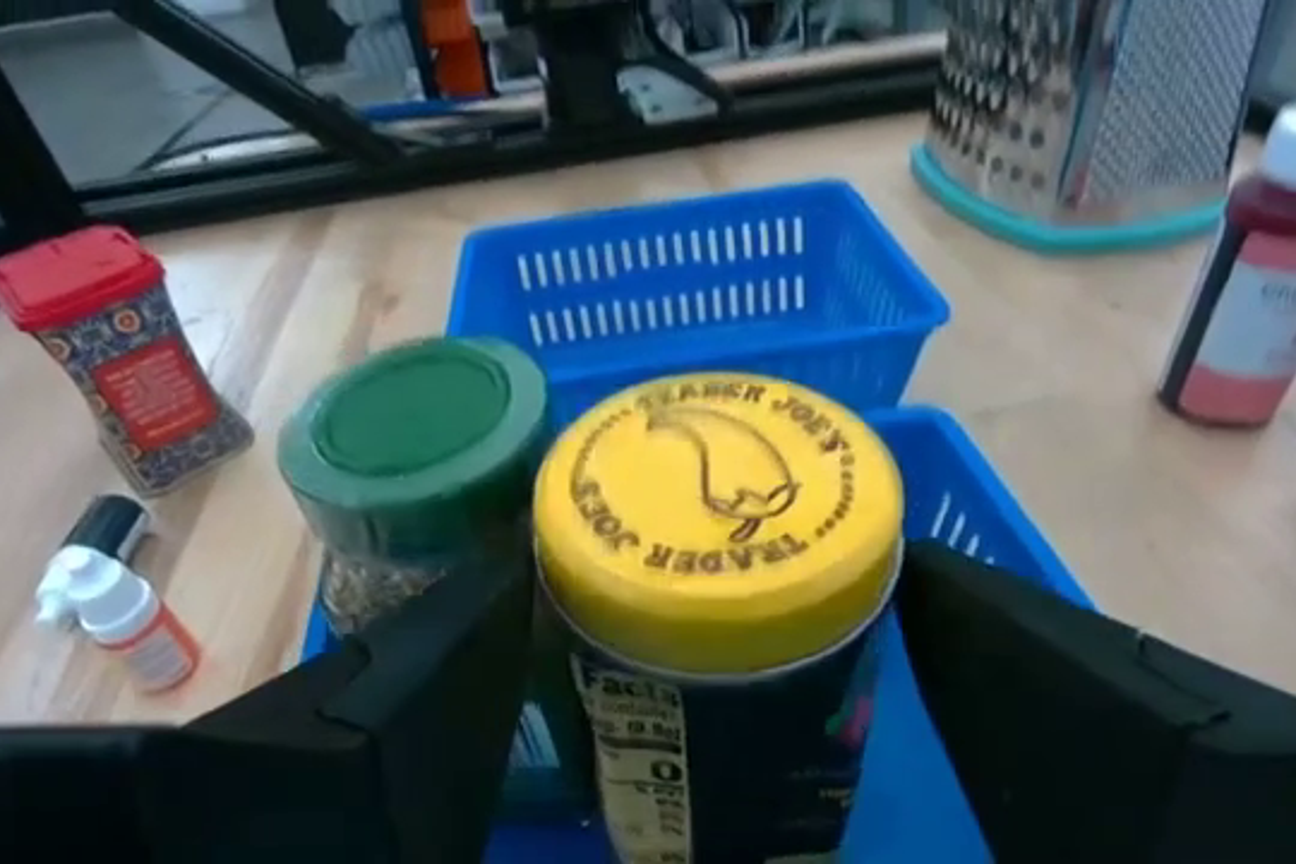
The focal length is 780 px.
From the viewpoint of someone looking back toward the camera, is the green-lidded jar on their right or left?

right

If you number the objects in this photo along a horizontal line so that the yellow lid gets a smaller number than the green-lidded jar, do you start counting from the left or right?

right

